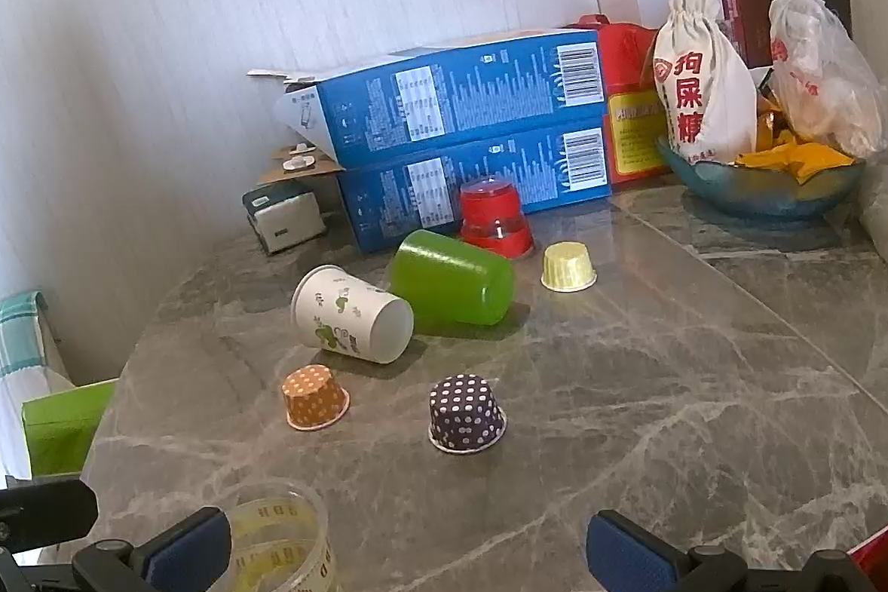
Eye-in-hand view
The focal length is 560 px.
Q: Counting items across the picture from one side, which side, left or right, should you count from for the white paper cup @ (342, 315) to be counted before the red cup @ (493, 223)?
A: Left.
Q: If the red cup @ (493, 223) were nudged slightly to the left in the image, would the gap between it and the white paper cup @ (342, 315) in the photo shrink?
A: Yes.
